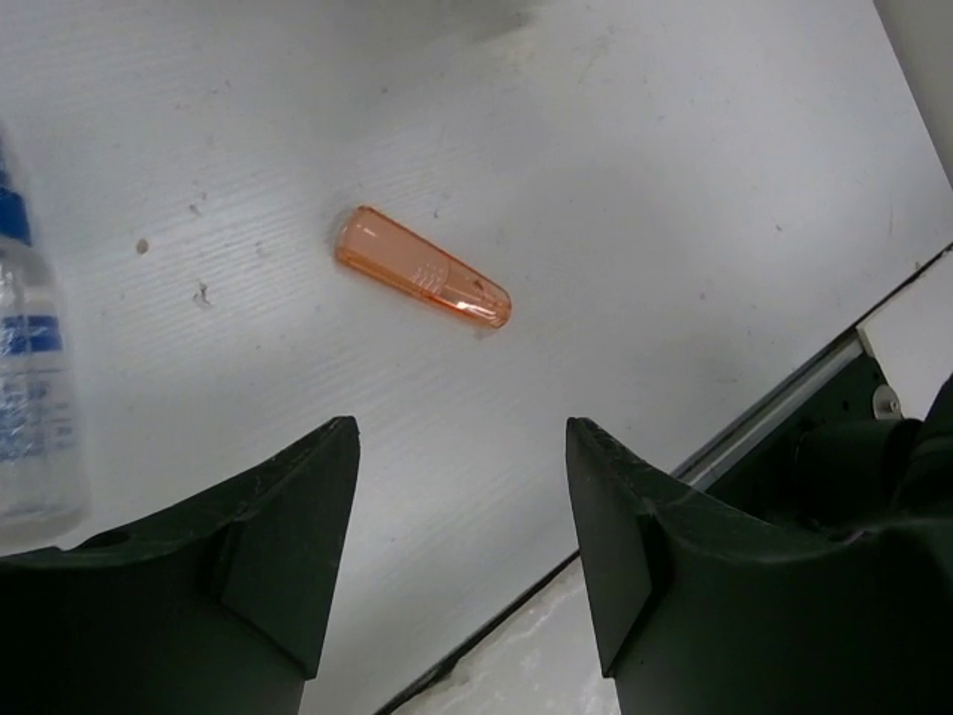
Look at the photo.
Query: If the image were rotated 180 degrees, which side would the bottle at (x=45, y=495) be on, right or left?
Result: right
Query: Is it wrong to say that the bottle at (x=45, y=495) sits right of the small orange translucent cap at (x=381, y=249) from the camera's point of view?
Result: yes
